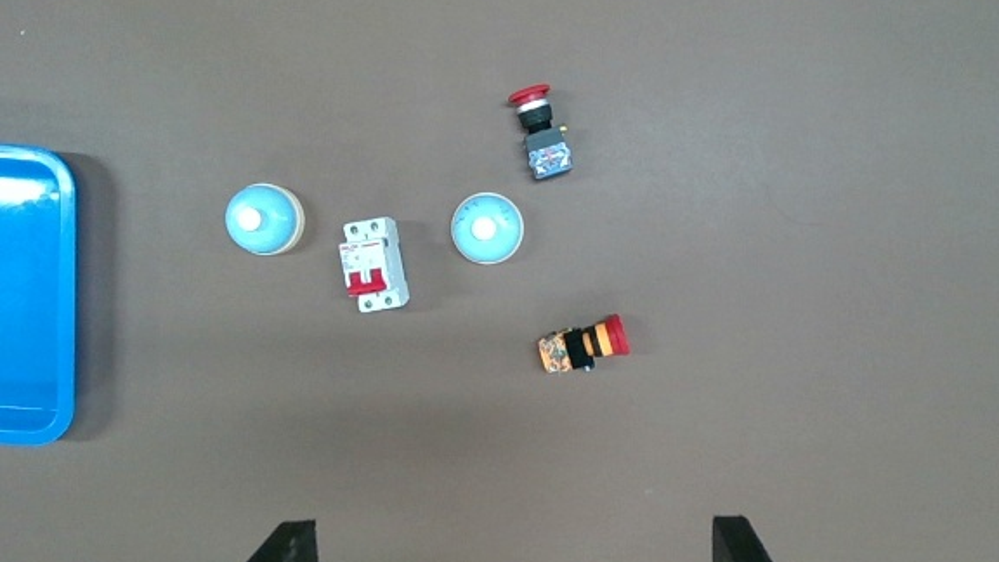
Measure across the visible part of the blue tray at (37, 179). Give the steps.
Physical span ≈ 25.8 cm
Edges: (38, 148), (38, 443)
Span in pixels = 443 - 148 = 295 px
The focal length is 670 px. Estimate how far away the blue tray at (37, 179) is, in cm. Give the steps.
Depth = focal length * physical span / span in pixels = 670 * 25.8 / 295 = 58.6 cm
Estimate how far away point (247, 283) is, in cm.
61.3
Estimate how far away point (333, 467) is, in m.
0.629
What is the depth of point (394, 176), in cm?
60.6
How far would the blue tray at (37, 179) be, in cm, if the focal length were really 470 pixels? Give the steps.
Depth = focal length * physical span / span in pixels = 470 * 25.8 / 295 = 41.1 cm
